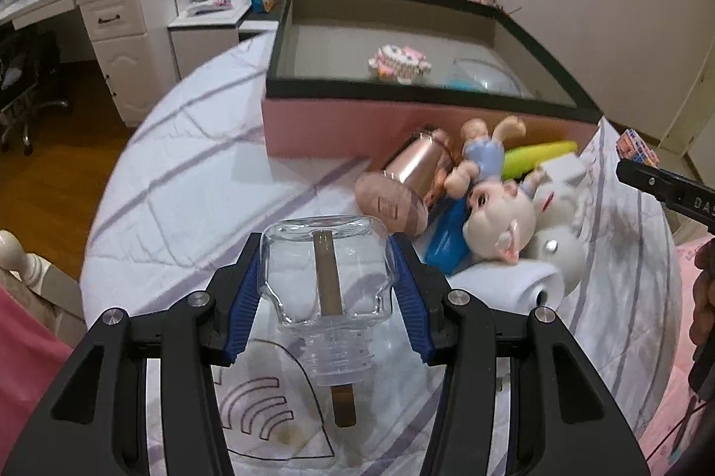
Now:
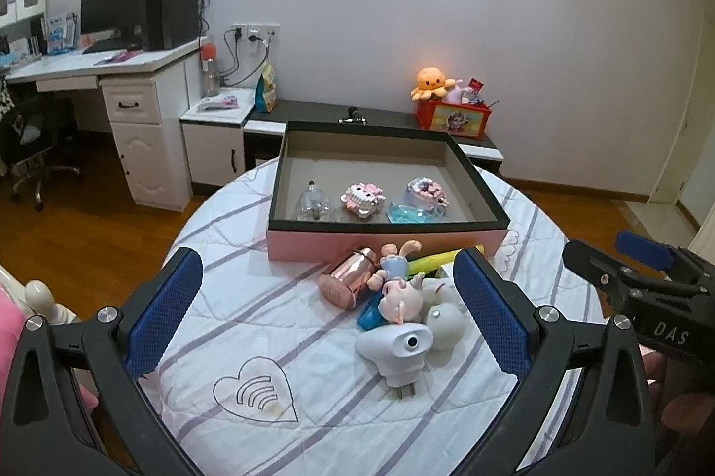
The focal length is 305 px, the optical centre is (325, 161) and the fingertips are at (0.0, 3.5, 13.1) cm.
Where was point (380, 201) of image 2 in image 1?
[425, 70]
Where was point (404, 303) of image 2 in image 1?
[518, 225]
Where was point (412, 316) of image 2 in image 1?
[521, 248]
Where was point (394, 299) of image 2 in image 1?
[502, 217]
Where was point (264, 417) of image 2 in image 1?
[273, 451]
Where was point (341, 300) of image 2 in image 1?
[397, 219]
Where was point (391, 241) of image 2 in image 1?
[474, 117]
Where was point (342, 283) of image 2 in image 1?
[403, 186]
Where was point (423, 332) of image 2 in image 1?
[554, 281]
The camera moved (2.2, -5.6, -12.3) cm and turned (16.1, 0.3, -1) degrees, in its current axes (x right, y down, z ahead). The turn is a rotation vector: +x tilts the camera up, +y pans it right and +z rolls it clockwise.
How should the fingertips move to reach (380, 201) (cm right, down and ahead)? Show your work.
Same point in image 1: (425, 70)
Lens distortion: too large to triangulate
Estimated depth: about 38.7 cm
Right of the camera = (x - centre x) * depth / focal length = (380 - 325) * 38.7 / 305 = 7.0 cm
Down from the camera = (y - centre y) * depth / focal length = (201 - 161) * 38.7 / 305 = 5.1 cm
Offset = (right, down, depth) - fingertips = (7.0, 5.1, 38.7) - (0.0, 3.5, 13.1) = (7.0, 1.6, 25.6) cm
Between the fingers? no
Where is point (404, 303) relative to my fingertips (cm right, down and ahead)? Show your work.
Same point in image 1: (518, 225)
Lens distortion: too large to triangulate
Estimated depth: about 22.8 cm
Right of the camera: about 6.6 cm
Down from the camera: about 11.8 cm
Offset = (right, down, depth) - fingertips = (6.6, 11.8, 22.8) - (0.0, 3.5, 13.1) = (6.6, 8.3, 9.7) cm
Between the fingers? no
